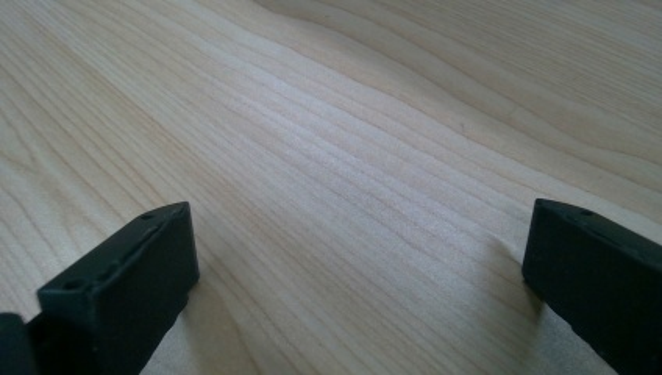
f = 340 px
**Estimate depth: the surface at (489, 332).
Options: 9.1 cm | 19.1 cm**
9.1 cm

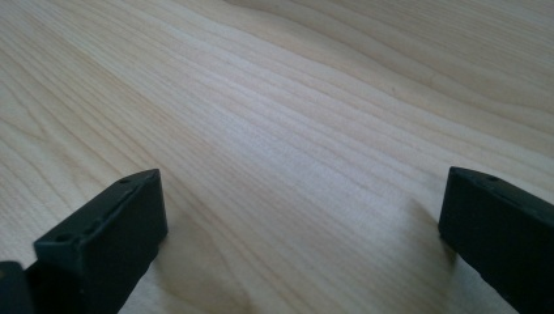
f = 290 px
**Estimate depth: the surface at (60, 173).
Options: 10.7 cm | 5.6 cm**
10.7 cm

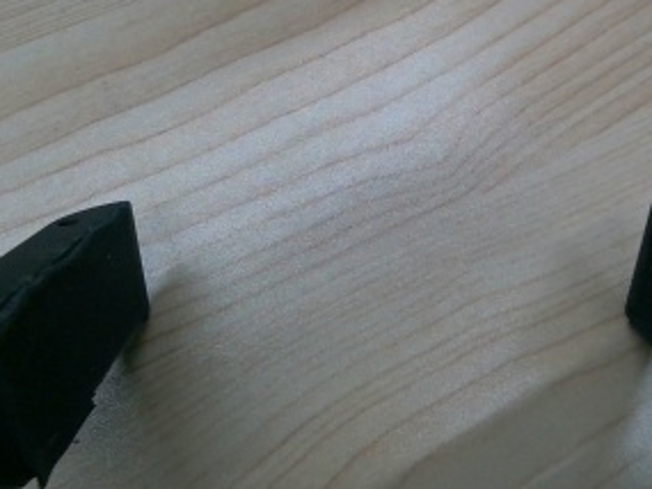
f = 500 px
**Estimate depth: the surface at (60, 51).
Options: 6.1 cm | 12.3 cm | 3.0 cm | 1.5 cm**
12.3 cm

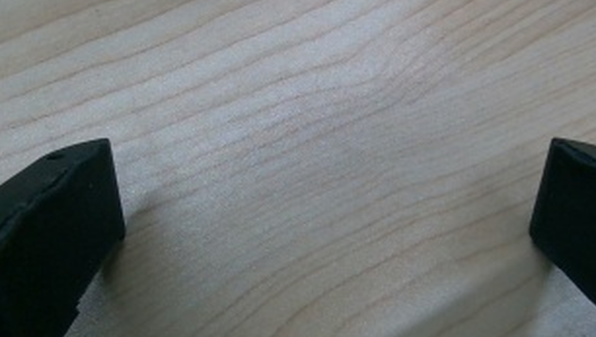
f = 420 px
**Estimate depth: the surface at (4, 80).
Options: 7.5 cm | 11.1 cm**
11.1 cm

